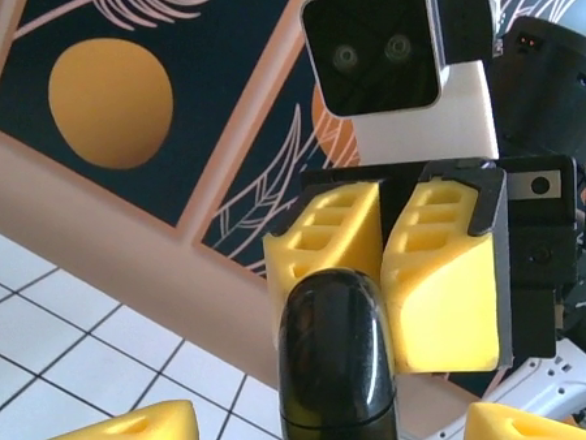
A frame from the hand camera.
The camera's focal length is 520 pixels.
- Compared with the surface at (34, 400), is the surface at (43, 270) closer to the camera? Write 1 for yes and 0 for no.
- 0
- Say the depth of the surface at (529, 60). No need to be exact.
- 224mm
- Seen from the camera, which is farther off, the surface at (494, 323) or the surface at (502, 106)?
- the surface at (502, 106)
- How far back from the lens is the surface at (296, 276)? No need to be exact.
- 126mm
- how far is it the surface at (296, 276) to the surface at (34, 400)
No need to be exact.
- 494mm
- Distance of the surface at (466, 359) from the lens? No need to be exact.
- 116mm
